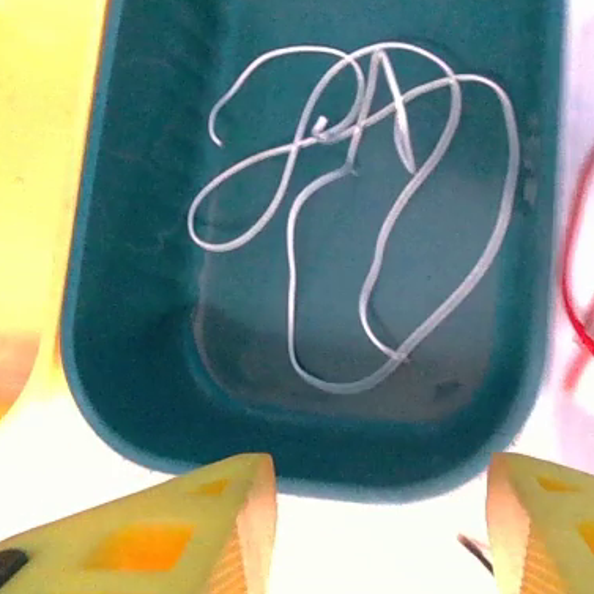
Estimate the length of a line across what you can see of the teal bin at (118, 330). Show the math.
Real span ~ 16.3 cm
Opposite edges: (83, 166), (554, 191)
Span in pixels = sqrt((554 - 83)**2 + (191 - 166)**2) = 472 px
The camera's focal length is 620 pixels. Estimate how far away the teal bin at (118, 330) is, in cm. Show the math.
Depth = focal length * real span / span in pixels = 620 * 16.3 / 472 = 21.4 cm
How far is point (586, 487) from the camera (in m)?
0.077
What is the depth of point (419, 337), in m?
0.246
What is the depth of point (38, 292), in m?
0.288
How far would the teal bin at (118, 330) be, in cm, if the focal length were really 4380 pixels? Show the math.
Depth = focal length * real span / span in pixels = 4380 * 16.3 / 472 = 151.3 cm
